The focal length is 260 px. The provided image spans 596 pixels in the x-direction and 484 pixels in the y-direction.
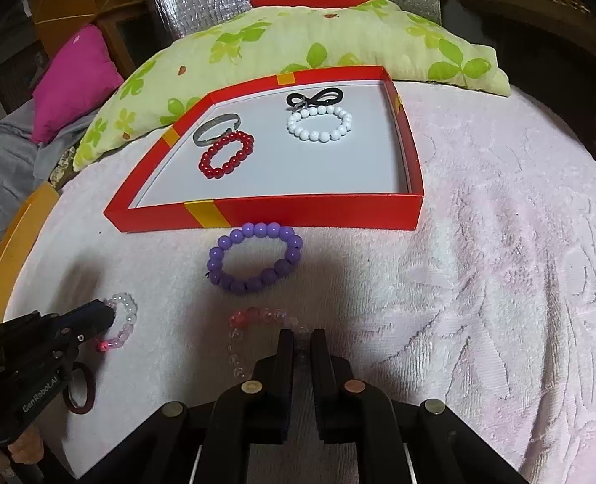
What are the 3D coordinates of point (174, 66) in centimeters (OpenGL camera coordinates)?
(-21.4, 31.8, -34.3)

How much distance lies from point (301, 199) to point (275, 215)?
0.023 m

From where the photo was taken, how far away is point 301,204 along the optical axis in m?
0.149

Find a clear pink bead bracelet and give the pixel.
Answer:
[251, 314]

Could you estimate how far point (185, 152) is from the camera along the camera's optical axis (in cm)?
27.8

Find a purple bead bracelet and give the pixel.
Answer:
[254, 259]

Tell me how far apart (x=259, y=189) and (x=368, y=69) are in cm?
24.6

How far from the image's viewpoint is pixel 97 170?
1.283ft

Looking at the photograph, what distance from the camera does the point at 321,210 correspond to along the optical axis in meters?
0.151

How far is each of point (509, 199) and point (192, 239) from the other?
0.838ft

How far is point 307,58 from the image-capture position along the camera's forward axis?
1.011ft

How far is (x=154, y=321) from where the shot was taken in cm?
15.0

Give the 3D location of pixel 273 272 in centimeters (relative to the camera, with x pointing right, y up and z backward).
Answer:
(-1.4, -1.7, -14.8)

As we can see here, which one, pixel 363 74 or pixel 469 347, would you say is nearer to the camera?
pixel 469 347

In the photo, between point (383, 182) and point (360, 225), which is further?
point (383, 182)

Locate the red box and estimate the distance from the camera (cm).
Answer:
[315,212], 15.4 cm

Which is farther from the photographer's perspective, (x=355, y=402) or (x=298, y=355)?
(x=298, y=355)

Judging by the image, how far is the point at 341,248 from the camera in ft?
0.502

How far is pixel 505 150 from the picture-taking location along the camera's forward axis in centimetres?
19.3

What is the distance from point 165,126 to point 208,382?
45.7cm
